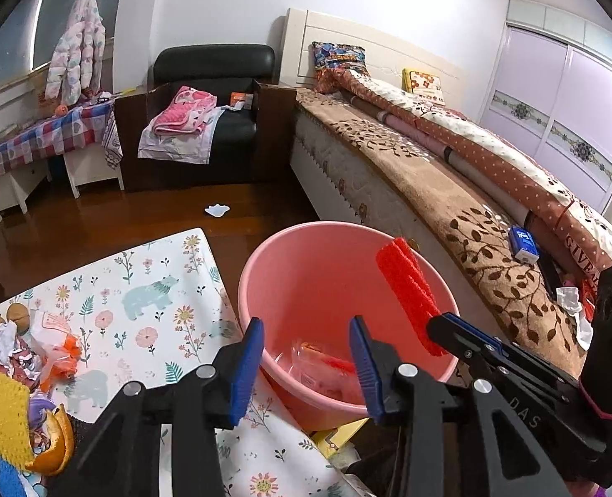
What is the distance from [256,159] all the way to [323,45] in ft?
3.219

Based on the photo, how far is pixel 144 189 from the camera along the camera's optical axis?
116.6cm

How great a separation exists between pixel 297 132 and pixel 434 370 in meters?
1.241

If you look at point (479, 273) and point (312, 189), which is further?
point (312, 189)

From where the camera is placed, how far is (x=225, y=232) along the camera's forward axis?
104.7 centimetres

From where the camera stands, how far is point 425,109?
770 millimetres

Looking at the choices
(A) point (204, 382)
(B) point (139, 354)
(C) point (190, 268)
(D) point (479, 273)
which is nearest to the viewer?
(A) point (204, 382)

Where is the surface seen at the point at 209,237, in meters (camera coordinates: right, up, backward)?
(-0.396, 0.048, -1.010)

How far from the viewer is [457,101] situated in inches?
74.13

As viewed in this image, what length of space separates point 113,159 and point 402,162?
1.295 meters

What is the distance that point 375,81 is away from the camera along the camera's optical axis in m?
1.234

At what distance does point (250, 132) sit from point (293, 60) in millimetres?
778

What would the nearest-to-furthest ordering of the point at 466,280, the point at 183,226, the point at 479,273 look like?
the point at 479,273 < the point at 466,280 < the point at 183,226

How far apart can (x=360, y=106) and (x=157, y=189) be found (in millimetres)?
1122

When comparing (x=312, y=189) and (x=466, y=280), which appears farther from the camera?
(x=312, y=189)

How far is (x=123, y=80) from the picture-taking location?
3.676 feet

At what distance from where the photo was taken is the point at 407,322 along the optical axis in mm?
311

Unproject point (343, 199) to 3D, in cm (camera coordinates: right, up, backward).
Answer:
(12.3, 16.1, -83.5)

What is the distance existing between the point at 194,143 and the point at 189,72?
658 mm

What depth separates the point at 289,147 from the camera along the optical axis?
126.3 cm

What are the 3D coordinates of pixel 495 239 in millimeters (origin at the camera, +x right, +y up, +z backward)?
(364, 22, -397)

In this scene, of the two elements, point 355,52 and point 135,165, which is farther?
point 355,52

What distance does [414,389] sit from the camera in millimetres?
65
